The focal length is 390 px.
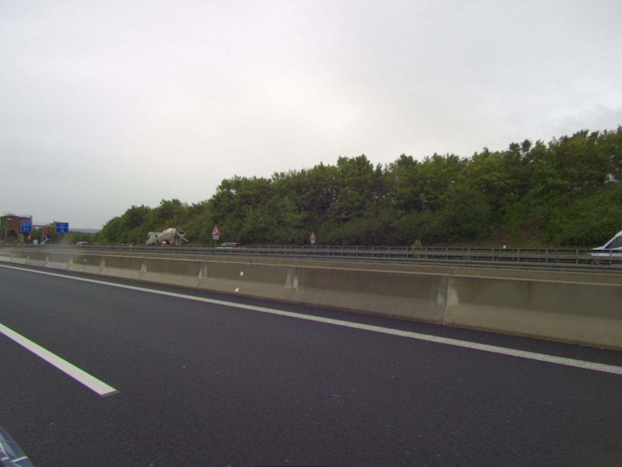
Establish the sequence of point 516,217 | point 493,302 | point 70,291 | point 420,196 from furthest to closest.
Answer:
point 420,196 > point 516,217 > point 70,291 > point 493,302

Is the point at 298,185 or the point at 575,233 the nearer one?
the point at 575,233

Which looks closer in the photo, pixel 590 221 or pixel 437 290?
pixel 437 290

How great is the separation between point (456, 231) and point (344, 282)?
3865 cm

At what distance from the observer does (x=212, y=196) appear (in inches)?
3075

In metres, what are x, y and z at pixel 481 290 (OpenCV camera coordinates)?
(2.69, 0.87, 6.27)

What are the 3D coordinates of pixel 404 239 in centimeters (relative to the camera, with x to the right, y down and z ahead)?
(1092, 64, 4604)

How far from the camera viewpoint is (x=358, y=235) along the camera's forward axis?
164 feet

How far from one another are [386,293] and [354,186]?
1955 inches

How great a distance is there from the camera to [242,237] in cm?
6509

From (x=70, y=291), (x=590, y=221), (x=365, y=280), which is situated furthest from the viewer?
(x=590, y=221)

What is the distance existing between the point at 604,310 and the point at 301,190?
63.8 m

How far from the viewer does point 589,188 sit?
133 feet

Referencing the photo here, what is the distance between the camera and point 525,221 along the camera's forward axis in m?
40.6

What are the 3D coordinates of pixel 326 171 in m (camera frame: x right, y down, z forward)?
(2.54, -9.92, 63.38)

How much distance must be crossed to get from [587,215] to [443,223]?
42.2ft

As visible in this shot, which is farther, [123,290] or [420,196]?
[420,196]

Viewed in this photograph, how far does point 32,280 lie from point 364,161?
168 feet

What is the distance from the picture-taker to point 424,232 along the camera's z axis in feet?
147

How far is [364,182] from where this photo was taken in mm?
55711

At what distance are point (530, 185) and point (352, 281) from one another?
143 feet

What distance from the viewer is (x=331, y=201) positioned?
58.5 metres

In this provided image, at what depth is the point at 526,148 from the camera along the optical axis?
43.1 meters
